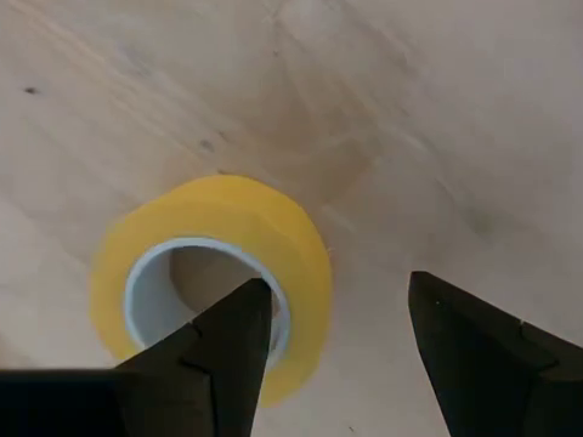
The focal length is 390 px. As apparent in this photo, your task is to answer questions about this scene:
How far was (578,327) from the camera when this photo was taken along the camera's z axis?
118 millimetres

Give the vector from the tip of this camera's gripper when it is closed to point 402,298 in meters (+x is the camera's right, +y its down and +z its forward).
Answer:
(0.021, 0.005, 0.013)

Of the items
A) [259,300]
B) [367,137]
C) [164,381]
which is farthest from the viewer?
[367,137]

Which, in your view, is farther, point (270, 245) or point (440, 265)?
point (440, 265)

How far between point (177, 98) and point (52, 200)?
0.174 feet

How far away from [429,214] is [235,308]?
63 mm

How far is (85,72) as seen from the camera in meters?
0.11

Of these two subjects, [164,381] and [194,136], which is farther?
[194,136]

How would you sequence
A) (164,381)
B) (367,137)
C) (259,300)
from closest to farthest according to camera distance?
(164,381)
(259,300)
(367,137)

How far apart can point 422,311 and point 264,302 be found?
0.126ft

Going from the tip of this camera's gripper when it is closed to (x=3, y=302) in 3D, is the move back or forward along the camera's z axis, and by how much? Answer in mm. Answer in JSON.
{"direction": "forward", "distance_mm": 30}

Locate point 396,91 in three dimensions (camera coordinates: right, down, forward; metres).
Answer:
(0.028, -0.033, 0.103)

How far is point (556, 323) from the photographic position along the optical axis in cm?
11.8

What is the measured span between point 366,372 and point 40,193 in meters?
0.12

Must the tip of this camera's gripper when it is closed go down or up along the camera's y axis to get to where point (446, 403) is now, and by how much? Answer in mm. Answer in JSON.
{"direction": "down", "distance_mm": 21}

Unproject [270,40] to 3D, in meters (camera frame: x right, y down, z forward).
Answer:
(-0.005, -0.046, 0.102)

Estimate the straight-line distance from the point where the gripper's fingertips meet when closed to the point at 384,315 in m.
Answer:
0.03

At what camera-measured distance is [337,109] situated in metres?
0.11

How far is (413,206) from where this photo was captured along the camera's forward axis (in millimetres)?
112

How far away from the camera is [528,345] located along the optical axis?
63mm

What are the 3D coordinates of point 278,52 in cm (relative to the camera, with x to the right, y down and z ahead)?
(-0.3, -4.3, 10.3)

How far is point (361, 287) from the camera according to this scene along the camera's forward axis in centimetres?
12.2

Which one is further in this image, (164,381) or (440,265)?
(440,265)

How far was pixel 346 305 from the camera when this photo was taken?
12.4 cm

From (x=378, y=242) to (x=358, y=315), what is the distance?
0.03 meters

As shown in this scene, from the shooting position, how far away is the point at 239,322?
75 mm
